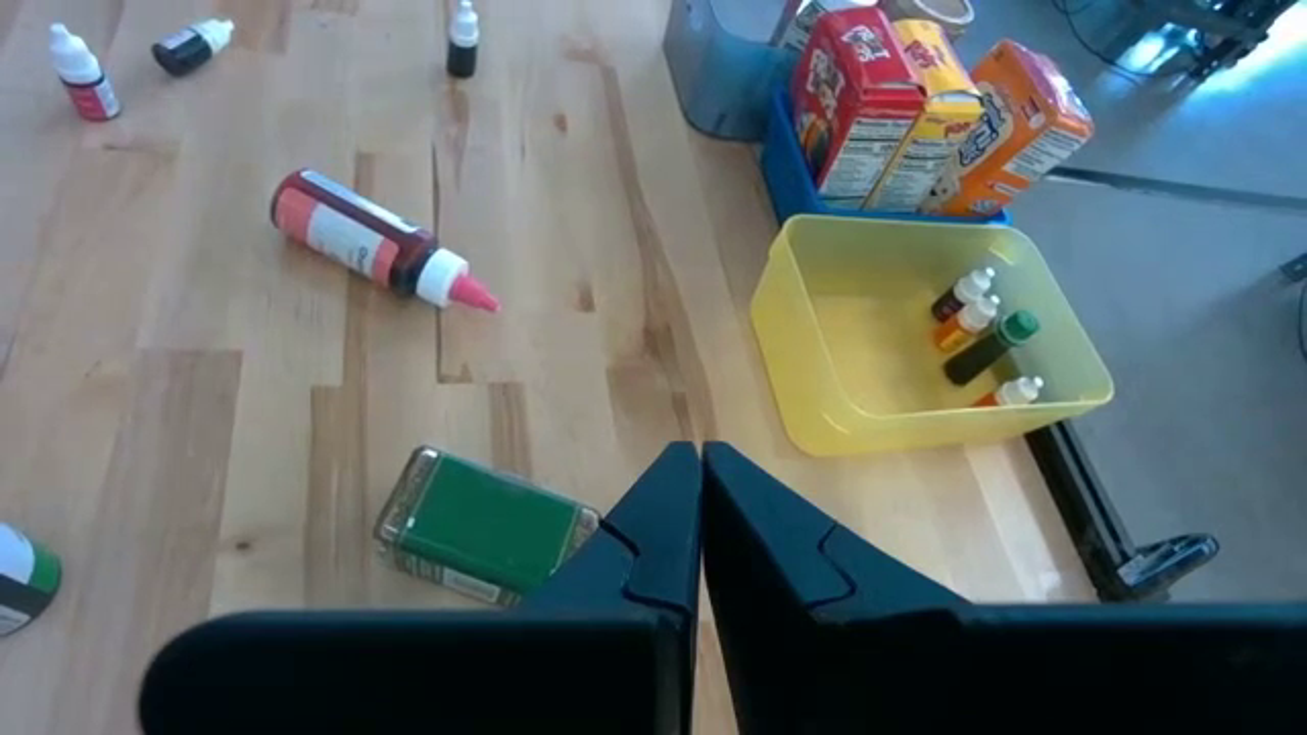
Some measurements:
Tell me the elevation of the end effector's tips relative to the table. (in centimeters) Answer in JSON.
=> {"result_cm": 21.0}
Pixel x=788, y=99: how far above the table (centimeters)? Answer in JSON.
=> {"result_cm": 5.9}
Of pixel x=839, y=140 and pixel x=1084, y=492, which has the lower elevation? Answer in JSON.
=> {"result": "pixel x=1084, y=492"}
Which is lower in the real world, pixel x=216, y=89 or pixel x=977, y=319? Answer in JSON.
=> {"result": "pixel x=216, y=89"}
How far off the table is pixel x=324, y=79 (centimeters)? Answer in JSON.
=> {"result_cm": 0.0}
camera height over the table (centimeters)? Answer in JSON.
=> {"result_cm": 30.6}
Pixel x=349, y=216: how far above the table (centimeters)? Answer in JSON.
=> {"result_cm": 3.4}
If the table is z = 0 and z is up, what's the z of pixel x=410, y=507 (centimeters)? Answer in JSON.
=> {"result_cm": 4.5}
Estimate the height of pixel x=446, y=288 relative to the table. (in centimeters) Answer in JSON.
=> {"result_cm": 2.2}
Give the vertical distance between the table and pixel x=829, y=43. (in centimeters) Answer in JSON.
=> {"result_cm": 11.3}
